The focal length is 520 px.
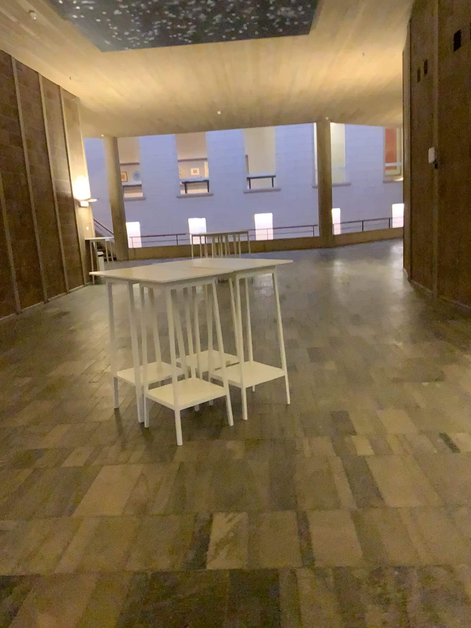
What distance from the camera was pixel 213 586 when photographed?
7.27 ft

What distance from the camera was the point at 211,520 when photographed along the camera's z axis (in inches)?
106

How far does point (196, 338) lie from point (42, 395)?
5.49 ft

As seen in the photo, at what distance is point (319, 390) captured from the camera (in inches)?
175

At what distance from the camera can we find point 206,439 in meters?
3.67

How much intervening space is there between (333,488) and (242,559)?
0.75 m

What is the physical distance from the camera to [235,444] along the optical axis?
11.6 ft

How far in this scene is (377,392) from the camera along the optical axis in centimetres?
426

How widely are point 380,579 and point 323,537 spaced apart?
36 centimetres

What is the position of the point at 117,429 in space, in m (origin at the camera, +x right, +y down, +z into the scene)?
(-0.88, 0.93, 3.94)

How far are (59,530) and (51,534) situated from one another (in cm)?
5

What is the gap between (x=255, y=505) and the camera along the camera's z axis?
2.78 m

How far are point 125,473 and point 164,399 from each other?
1.77ft

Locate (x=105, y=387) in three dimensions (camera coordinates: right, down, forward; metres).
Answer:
(-1.21, 0.76, 4.91)

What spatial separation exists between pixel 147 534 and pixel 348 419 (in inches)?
70.4

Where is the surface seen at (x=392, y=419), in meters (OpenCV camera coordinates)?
(1.14, 0.81, 3.74)

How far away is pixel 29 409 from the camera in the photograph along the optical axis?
4461 millimetres

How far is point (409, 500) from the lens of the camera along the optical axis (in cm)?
273
